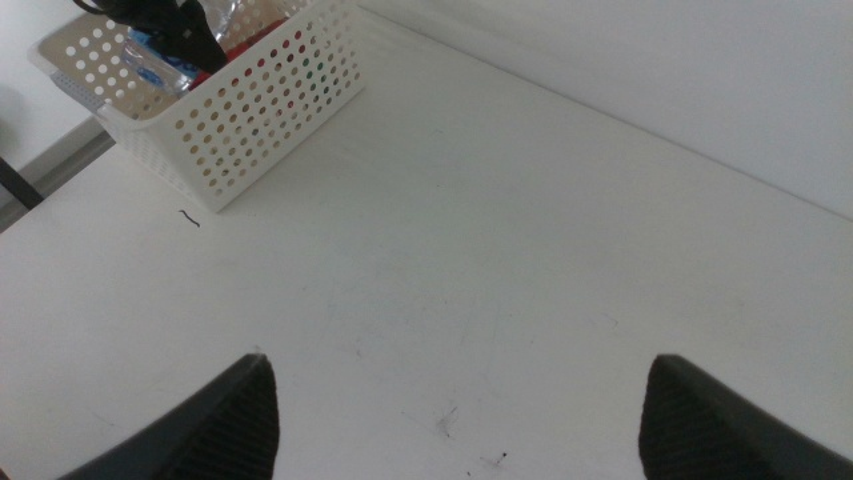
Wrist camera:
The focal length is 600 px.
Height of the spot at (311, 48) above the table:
10.0 cm
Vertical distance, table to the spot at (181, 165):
8.8 cm
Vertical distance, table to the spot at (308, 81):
6.7 cm
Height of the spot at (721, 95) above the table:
7.6 cm
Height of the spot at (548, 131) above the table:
0.0 cm
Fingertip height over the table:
37.1 cm
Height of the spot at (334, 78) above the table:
4.4 cm
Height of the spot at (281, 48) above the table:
12.7 cm
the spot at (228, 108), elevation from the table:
11.0 cm
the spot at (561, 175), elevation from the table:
0.0 cm
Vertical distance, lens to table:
48.8 cm
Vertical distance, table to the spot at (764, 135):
5.2 cm
